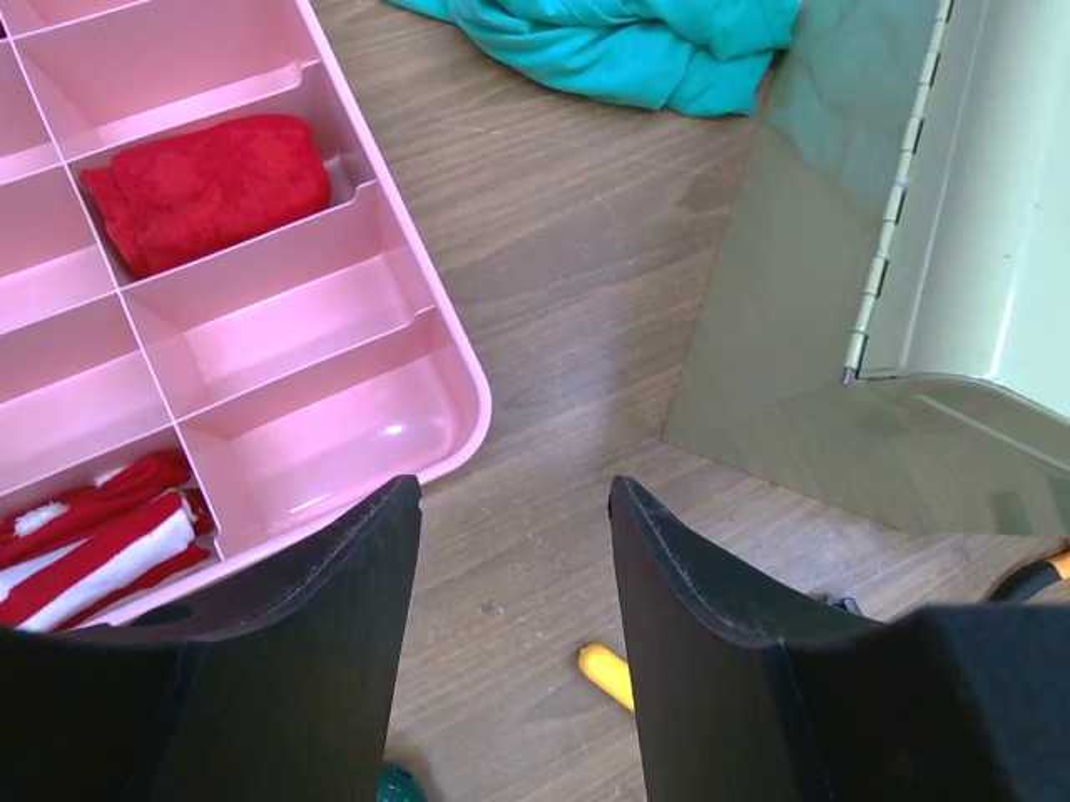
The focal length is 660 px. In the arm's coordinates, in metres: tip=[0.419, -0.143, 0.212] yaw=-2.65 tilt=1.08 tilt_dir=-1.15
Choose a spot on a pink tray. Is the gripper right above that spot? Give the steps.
Pink tray: pixel (385, 393)
Where the gripper would land: (474, 518)
Gap right in the picture ≈ -0.047 m
Gap up in the picture ≈ 0.063 m
Picture right, in the arm's axes = (cos(yaw), sin(yaw)) = (cos(-2.65), sin(-2.65)) = (-0.882, -0.472)
Picture up, in the arm's axes = (-sin(yaw), cos(yaw)) = (0.472, -0.882)
Move = gap right × picture right + gap up × picture up = -0.047 × (-0.882, -0.472) + 0.063 × (0.472, -0.882) = (0.071, -0.033) m
New position = tip + move = (0.419, -0.143) + (0.071, -0.033) = (0.490, -0.176) m
Distance to move = √(0.071² + (-0.033)²) = 0.078 m
Lined up (within 0.02 m)? 0.078 ≥ 0.02, so no
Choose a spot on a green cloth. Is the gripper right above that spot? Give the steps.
Green cloth: pixel (692, 57)
Where the gripper would land: (474, 518)
Gap right in the picture ≈ 0.118 m
Gap up in the picture ≈ 0.261 m
Picture right, in the arm's axes = (cos(yaw), sin(yaw)) = (cos(-2.65), sin(-2.65)) = (-0.882, -0.472)
Picture up, in the arm's axes = (-sin(yaw), cos(yaw)) = (0.472, -0.882)
Move = gap right × picture right + gap up × picture up = 0.118 × (-0.882, -0.472) + 0.261 × (0.472, -0.882) = (0.019, -0.286) m
New position = tip + move = (0.419, -0.143) + (0.019, -0.286) = (0.438, -0.429) m
Distance to move = √(0.019² + (-0.286)²) = 0.287 m
Lined up (within 0.02 m)? 0.287 ≥ 0.02, so no
